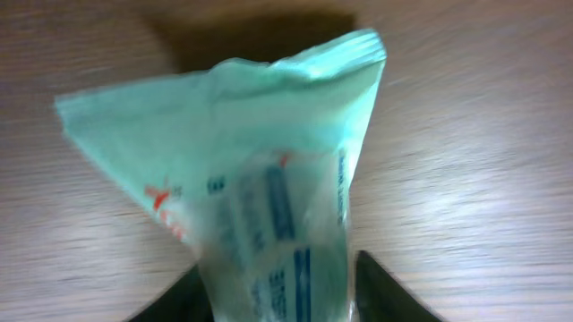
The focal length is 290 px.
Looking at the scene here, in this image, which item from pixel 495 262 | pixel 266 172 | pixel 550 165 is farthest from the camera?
pixel 495 262

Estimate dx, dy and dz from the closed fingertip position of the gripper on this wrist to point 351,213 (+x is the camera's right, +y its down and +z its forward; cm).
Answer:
(2.7, -1.4, 1.9)

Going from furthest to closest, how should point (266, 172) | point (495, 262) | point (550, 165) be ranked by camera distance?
point (495, 262) → point (550, 165) → point (266, 172)

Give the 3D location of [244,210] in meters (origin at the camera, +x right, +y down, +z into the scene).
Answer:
(-0.011, 0.014, 0.081)

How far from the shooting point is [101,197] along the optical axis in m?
0.11

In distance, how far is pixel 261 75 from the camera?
0.08 m

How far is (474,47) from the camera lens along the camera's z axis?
8.6 centimetres

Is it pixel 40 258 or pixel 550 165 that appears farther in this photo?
pixel 40 258

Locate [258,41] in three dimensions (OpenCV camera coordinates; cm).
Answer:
(-0.8, -3.5, 8.6)

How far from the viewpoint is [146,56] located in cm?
8.8

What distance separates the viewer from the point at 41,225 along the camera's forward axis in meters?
0.12

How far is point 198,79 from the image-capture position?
0.09 metres

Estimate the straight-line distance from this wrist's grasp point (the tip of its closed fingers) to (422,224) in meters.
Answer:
0.06

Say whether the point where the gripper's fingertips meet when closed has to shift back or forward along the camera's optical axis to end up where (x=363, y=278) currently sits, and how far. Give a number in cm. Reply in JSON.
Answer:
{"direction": "back", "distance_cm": 1.7}

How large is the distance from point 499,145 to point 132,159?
4.89 inches

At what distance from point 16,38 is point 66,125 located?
28 millimetres

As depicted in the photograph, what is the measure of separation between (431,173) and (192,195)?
84 millimetres

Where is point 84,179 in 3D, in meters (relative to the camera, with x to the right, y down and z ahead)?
(-0.075, 0.007, 0.108)

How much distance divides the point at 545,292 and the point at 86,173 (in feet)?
0.68

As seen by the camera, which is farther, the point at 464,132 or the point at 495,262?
the point at 495,262

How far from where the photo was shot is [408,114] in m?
0.10

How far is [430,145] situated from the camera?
0.10 m

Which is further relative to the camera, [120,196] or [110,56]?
[120,196]

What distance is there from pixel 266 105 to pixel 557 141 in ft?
0.33

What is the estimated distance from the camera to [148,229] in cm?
11.9

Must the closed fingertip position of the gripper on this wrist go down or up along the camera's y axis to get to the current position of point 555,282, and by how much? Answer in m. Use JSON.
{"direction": "down", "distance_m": 0.021}

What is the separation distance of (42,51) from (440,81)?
0.12 meters
